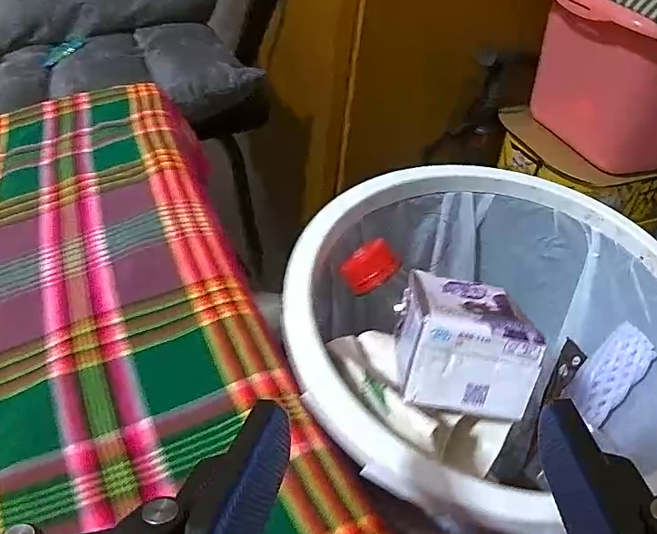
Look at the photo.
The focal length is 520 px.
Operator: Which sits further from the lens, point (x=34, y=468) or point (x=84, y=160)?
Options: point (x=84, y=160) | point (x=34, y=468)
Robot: point (x=84, y=160)
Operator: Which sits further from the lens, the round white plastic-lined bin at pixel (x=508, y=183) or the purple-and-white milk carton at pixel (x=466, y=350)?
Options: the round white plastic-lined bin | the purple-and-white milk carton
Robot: the round white plastic-lined bin
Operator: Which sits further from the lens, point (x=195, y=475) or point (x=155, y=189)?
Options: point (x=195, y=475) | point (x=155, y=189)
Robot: point (x=155, y=189)
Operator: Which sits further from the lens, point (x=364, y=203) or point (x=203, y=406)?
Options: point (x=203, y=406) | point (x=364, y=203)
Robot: point (x=364, y=203)
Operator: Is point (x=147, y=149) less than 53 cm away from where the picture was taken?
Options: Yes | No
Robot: Yes
